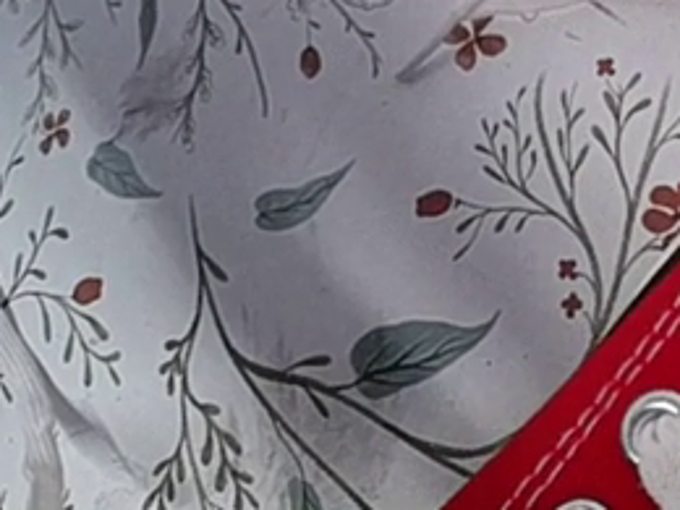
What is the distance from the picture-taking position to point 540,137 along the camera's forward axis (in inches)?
6.68

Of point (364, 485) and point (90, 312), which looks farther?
point (90, 312)

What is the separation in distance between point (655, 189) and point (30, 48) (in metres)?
0.200

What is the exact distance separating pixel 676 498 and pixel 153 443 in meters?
0.137

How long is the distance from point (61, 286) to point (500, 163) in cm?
12.6

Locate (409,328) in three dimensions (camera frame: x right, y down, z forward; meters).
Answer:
(0.014, 0.014, 0.177)

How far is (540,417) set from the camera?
0.392 ft

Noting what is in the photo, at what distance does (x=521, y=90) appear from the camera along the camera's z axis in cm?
17.4

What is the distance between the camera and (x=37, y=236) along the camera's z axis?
0.804 ft

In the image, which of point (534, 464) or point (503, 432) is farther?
point (503, 432)

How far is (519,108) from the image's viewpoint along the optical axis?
0.570 ft

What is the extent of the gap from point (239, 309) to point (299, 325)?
0.056ft

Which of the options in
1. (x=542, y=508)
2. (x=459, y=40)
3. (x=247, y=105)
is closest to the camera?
(x=542, y=508)

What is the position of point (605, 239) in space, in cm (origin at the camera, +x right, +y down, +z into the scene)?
(4.9, -0.2, 15.9)

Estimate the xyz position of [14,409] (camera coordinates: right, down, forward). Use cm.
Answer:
(-8.9, 4.4, 23.5)

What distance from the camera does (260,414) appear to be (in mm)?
192

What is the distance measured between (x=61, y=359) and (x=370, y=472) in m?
0.097

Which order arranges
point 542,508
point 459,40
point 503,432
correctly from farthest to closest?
point 459,40 > point 503,432 > point 542,508

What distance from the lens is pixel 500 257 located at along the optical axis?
17.0cm

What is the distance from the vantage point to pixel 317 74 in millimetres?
203

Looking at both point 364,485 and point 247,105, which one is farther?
point 247,105

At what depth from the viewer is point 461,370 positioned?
169 mm
